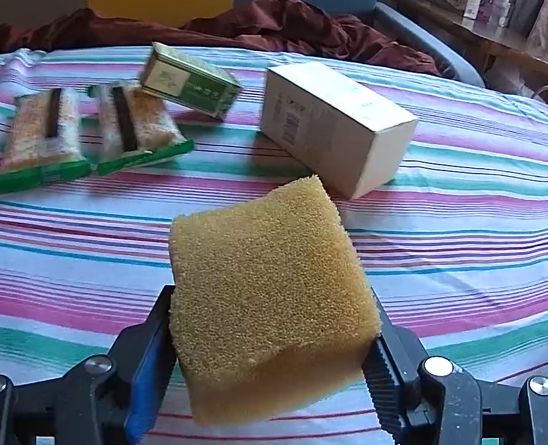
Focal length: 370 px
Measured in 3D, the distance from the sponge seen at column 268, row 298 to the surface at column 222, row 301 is 1.2 cm.
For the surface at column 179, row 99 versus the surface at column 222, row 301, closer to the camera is the surface at column 222, row 301.
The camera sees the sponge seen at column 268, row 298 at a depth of 9.5 cm.
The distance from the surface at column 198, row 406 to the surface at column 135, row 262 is 9.5 cm.
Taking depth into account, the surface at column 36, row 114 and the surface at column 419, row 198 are 27.1 cm apart.
